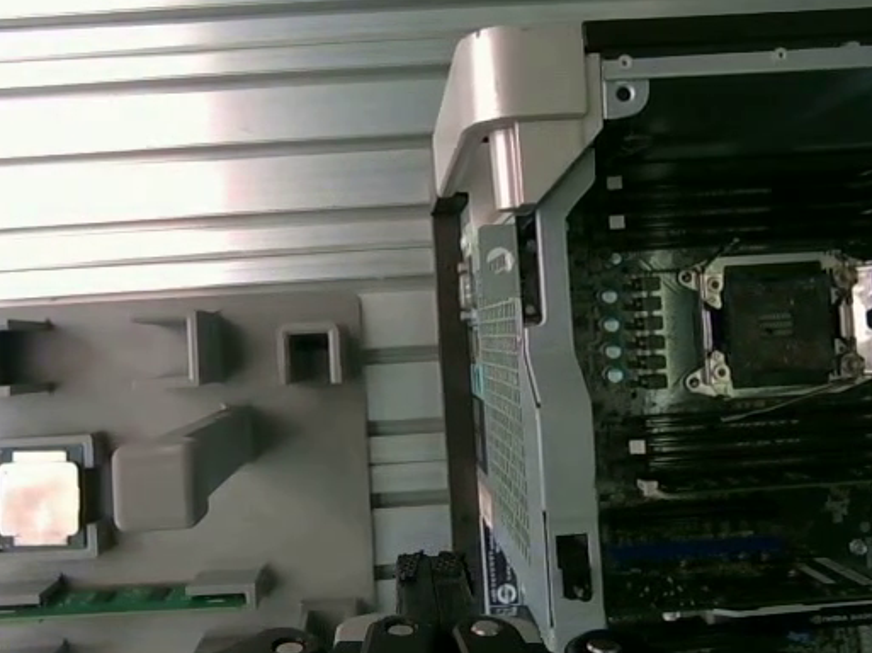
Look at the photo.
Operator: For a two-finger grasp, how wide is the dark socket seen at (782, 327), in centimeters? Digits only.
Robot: 5.9
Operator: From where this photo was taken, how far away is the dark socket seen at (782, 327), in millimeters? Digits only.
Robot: 355
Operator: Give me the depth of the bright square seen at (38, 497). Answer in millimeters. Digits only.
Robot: 350
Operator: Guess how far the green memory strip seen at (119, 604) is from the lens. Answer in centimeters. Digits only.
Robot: 34.5
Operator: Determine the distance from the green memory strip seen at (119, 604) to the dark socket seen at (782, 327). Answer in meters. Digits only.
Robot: 0.376
